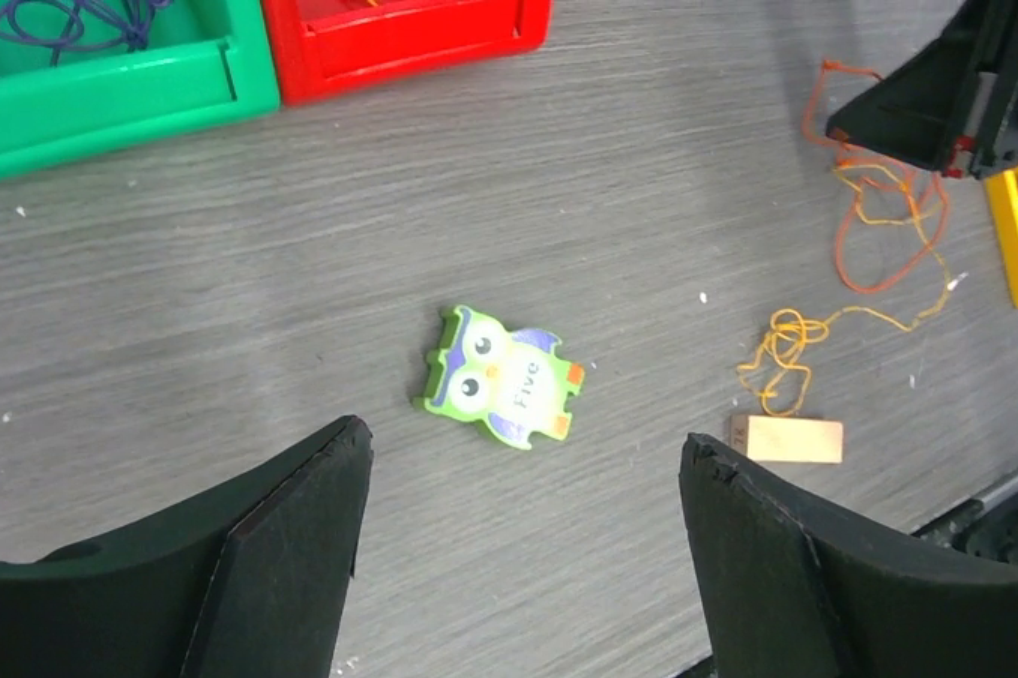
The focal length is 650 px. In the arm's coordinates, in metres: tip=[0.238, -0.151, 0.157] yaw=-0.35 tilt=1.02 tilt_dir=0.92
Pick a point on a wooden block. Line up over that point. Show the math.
Wooden block: at (772, 438)
Spot straight below the gripper: (380, 428)
Gap right in the image ≈ 0.216 m
Gap up in the image ≈ -0.008 m
Image right, in the arm's axes = (cos(yaw), sin(yaw)) = (cos(-0.35), sin(-0.35)) = (0.939, -0.343)
Image up, in the arm's axes = (-sin(yaw), cos(yaw)) = (0.343, 0.939)
Move = gap right × image right + gap up × image up = 0.216 × (0.939, -0.343) + (-0.008) × (0.343, 0.939) = (0.200, -0.082) m
Goal = tip + move = (0.238, -0.151) + (0.200, -0.082) = (0.438, -0.233) m
Length of the move = √(0.200² + (-0.082)²) = 0.216 m
Lined up before the move (within 0.02 m)? 0.216 ≥ 0.02, so no
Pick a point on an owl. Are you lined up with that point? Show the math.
Owl: at (502, 383)
Spot straight below the gripper: (380, 428)
Gap right in the image ≈ 0.049 m
Gap up in the image ≈ 0.019 m
Image right, in the arm's axes = (cos(yaw), sin(yaw)) = (cos(-0.35), sin(-0.35)) = (0.939, -0.343)
Image up, in the arm's axes = (-sin(yaw), cos(yaw)) = (0.343, 0.939)
Move = gap right × image right + gap up × image up = 0.049 × (0.939, -0.343) + 0.019 × (0.343, 0.939) = (0.053, 0.001) m
Goal = tip + move = (0.238, -0.151) + (0.053, 0.001) = (0.291, -0.150) m
Length of the move = √(0.053² + 0.001²) = 0.053 m
Lined up (within 0.02 m)? 0.053 ≥ 0.02, so no
